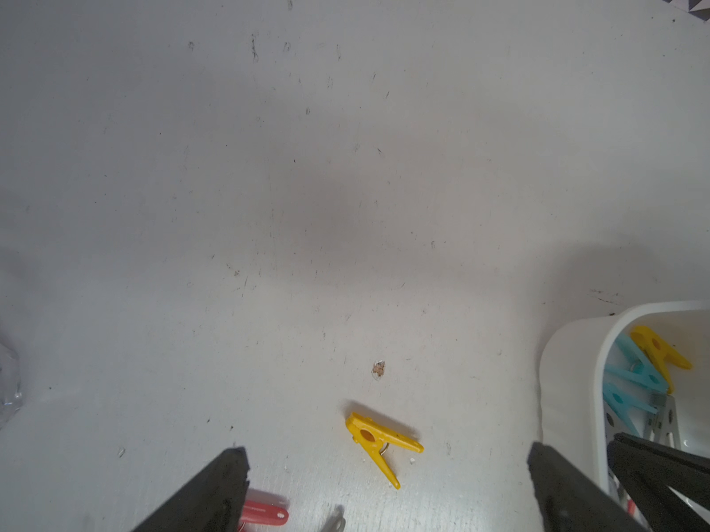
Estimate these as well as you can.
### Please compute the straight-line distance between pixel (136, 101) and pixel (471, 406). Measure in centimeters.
Roughly 31.3 centimeters in a straight line.

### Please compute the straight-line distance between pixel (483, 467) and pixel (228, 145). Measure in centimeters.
Roughly 28.9 centimeters in a straight line.

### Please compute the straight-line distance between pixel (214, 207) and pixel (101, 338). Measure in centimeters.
Roughly 10.3 centimeters in a straight line.

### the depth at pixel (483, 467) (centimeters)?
Close to 21.9 centimeters.

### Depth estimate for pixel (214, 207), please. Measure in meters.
0.207 meters or so.

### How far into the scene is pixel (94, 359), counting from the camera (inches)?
7.3 inches.

